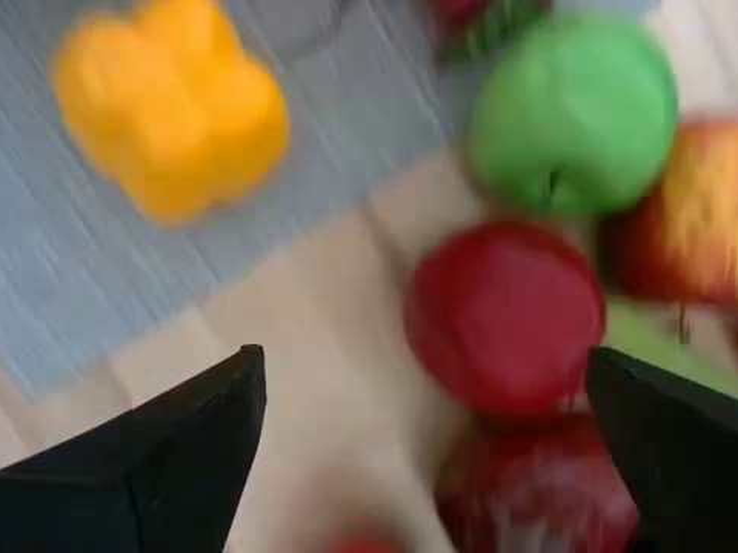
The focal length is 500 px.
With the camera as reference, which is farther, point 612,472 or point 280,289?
point 280,289

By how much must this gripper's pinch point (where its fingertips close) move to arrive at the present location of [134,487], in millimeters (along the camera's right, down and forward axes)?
(-42, 6, -48)

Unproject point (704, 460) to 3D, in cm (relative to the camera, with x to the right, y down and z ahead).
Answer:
(5.0, 2.7, 7.1)

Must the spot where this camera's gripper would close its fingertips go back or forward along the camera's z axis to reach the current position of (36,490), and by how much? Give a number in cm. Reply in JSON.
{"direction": "back", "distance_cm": 6.2}

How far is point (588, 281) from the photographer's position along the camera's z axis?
0.184m

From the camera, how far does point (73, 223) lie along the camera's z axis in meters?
0.216

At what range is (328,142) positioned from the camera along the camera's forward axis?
23.0cm

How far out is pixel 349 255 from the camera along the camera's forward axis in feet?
0.769

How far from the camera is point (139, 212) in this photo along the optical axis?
0.220 metres

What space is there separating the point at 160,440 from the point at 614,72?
184mm

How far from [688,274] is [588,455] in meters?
0.085

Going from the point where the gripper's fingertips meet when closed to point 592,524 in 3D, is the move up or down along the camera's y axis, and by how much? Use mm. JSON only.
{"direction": "down", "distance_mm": 74}

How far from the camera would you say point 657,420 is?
81 millimetres

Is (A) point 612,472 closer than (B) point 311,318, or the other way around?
(A) point 612,472

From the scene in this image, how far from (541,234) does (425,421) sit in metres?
0.111

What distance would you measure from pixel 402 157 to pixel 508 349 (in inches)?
4.16

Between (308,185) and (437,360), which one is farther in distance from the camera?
(308,185)

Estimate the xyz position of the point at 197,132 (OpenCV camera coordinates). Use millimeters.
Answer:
(-53, -45, 156)

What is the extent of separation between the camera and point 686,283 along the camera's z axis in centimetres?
20.1

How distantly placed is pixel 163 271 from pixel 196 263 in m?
0.014

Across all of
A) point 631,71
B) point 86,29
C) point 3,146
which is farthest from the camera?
point 3,146

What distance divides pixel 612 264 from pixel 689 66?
0.389 ft

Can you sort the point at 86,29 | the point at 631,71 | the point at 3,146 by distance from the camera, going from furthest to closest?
the point at 3,146
the point at 631,71
the point at 86,29

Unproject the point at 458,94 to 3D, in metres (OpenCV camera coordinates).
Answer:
(0.043, -0.087, 0.238)

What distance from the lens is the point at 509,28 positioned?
19.8 cm

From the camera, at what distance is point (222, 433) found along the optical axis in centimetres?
8.3

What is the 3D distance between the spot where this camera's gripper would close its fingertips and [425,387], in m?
0.140
